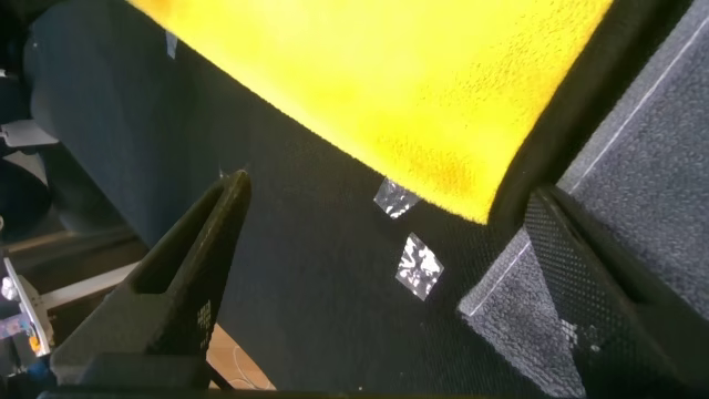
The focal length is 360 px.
What depth would a depth sensor at the camera report for point (x=455, y=366)? I need it in centimetres.
16.3 centimeters.

What's the z-distance of point (x=271, y=215) from the camera? I need it in centimetres.
22.7 centimeters.

Pick the farther one: point (x=583, y=61) or point (x=152, y=34).
Point (x=152, y=34).

What depth does the camera see point (x=435, y=283) at? I need it in centimetres.
15.8 centimeters.

Find the depth of point (x=140, y=272). I need it in centimetres.
8.3 centimeters.

How far does point (x=218, y=159) lie from the point of view of this shot? I need it in centimetres.
25.1 centimeters.

How distant is point (x=271, y=215) from point (x=140, y=272)? I need it in centimetres.
14.4 centimeters.

